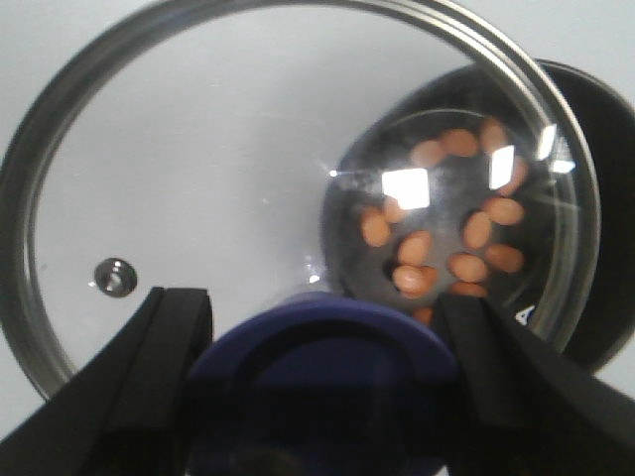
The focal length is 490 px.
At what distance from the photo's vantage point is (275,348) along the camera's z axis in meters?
0.091

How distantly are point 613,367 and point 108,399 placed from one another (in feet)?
1.203

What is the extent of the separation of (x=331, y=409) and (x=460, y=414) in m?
0.024

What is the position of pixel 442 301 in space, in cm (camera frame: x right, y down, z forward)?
(2.8, 1.9, 11.0)

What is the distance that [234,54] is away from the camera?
296 millimetres

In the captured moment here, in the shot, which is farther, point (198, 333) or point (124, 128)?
point (124, 128)

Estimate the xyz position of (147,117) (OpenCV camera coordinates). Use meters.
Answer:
(-0.103, -0.059, 0.293)

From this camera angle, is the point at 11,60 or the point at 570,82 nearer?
the point at 570,82

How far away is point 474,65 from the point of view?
0.165m

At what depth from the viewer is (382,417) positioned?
96 mm

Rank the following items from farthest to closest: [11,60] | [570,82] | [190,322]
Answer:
[11,60], [570,82], [190,322]

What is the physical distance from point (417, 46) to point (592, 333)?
0.193 m

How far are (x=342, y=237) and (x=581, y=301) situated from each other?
0.496ft

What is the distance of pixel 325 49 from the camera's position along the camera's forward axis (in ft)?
0.993

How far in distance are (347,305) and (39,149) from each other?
0.111 m

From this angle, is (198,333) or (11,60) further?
(11,60)

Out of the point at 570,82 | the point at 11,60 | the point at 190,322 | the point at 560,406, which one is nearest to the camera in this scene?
the point at 560,406

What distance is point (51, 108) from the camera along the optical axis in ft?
0.471

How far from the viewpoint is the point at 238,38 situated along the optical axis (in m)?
0.296

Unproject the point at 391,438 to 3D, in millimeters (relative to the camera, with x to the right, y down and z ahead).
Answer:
(14, 44, 97)

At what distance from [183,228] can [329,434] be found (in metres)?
0.225

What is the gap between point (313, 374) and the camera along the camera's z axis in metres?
0.094

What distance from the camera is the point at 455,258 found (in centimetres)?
31.4
